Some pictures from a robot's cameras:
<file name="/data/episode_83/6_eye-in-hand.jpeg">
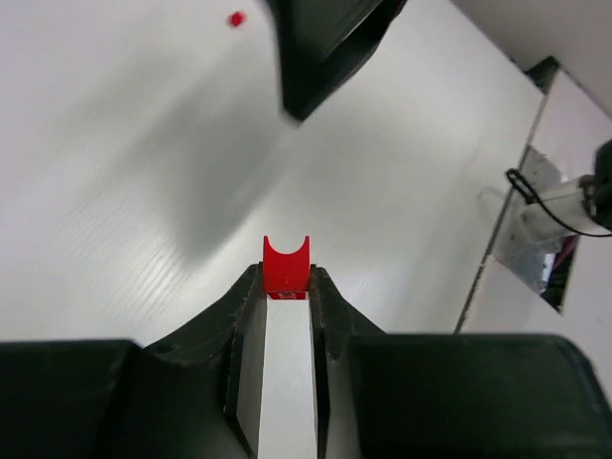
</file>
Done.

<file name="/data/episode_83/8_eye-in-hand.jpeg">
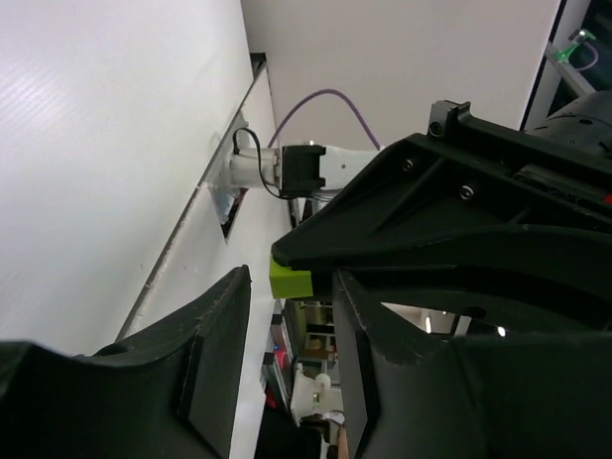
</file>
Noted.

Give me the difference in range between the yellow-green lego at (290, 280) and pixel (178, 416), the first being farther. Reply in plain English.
The difference in camera distance, the yellow-green lego at (290, 280) minus pixel (178, 416), is 0.077 m.
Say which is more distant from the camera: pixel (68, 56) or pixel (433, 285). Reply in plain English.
Of pixel (68, 56) and pixel (433, 285), the one with the larger depth is pixel (68, 56).
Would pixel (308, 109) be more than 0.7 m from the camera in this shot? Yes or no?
yes
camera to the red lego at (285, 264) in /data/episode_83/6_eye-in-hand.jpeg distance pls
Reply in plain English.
From the lens, the red lego at (285, 264) in /data/episode_83/6_eye-in-hand.jpeg is about 0.134 m away.
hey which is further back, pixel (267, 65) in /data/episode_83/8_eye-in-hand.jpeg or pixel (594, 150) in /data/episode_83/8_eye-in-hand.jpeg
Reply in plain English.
Given pixel (267, 65) in /data/episode_83/8_eye-in-hand.jpeg and pixel (594, 150) in /data/episode_83/8_eye-in-hand.jpeg, the farther one from the lens is pixel (267, 65) in /data/episode_83/8_eye-in-hand.jpeg.
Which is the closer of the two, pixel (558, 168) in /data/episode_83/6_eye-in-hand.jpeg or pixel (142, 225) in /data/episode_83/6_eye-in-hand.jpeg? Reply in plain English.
In the depth comparison of pixel (558, 168) in /data/episode_83/6_eye-in-hand.jpeg and pixel (142, 225) in /data/episode_83/6_eye-in-hand.jpeg, the closer one is pixel (142, 225) in /data/episode_83/6_eye-in-hand.jpeg.
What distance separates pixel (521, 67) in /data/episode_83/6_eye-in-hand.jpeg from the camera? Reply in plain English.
From where the picture was taken, pixel (521, 67) in /data/episode_83/6_eye-in-hand.jpeg is about 0.674 m away.
